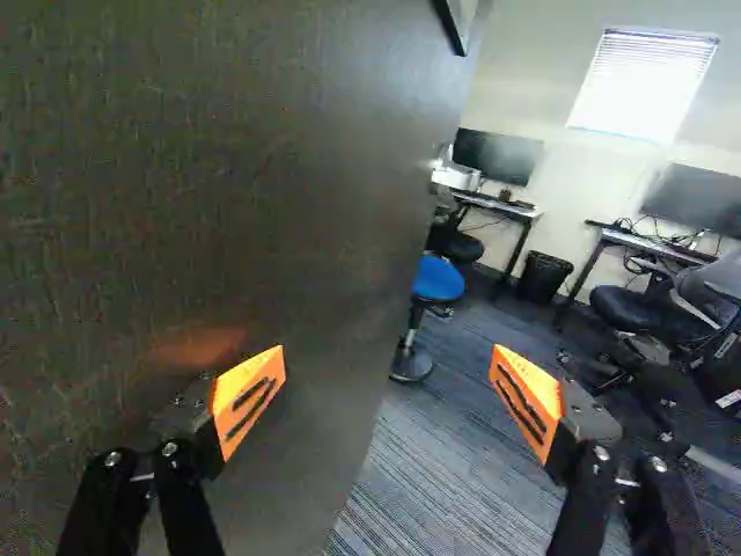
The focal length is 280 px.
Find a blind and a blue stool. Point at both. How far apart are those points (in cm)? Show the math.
Blind: at (643, 85), depth ~ 184.3 cm
Blue stool: at (439, 282), depth ~ 114.5 cm
Gap across the image ~ 211.7 cm
Depth gap = 184.3 - 114.5 = 69.8 cm
Total distance = sqrt(gap across the image**2 + depth gap**2) = sqrt(211.7**2 + 69.8**2) = 222.9 cm
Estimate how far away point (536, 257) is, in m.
2.369
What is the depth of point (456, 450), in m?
1.092
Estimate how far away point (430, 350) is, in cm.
160.1
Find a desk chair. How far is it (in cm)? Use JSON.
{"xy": [625, 311], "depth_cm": 129.7}
